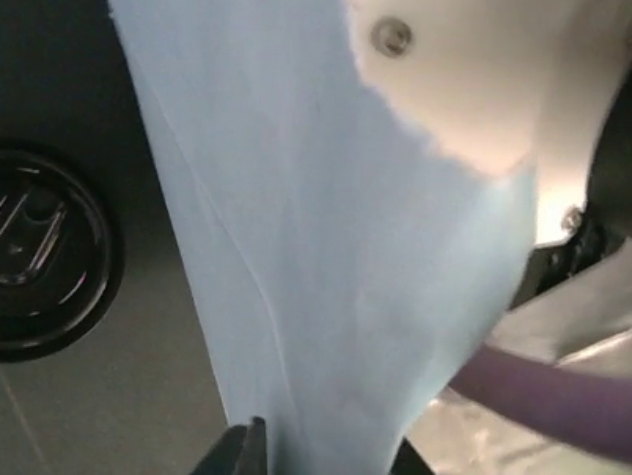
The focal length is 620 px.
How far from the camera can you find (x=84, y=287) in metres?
0.256

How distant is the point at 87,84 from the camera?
26.9 centimetres

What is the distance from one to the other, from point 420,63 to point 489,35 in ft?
0.043

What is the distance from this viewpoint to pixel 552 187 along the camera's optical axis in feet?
0.412

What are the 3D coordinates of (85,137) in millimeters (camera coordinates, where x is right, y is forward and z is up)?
(-101, 269, 44)

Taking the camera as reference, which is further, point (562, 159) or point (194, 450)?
point (194, 450)

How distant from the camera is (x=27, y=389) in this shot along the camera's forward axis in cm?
26.3

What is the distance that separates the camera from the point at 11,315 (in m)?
0.249

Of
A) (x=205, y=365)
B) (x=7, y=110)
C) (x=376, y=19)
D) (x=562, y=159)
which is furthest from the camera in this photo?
(x=205, y=365)

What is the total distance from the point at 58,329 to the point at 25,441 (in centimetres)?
5.6

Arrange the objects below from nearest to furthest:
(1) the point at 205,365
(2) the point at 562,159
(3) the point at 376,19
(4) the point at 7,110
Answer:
(3) the point at 376,19, (2) the point at 562,159, (4) the point at 7,110, (1) the point at 205,365

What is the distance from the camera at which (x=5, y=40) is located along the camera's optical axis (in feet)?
0.848

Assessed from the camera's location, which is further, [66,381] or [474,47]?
[66,381]

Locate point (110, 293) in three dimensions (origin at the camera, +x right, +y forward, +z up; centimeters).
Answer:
(-8.5, 25.5, -2.3)

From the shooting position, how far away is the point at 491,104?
0.329 ft

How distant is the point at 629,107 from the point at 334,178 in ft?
0.225

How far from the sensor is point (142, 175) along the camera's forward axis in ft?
0.907

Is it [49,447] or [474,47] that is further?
[49,447]

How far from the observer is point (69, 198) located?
0.837 ft

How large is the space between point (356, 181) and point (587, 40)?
0.177 ft

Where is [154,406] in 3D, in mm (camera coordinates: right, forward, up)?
(-73, 280, -77)

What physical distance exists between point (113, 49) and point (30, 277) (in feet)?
0.346

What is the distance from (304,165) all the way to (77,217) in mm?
191
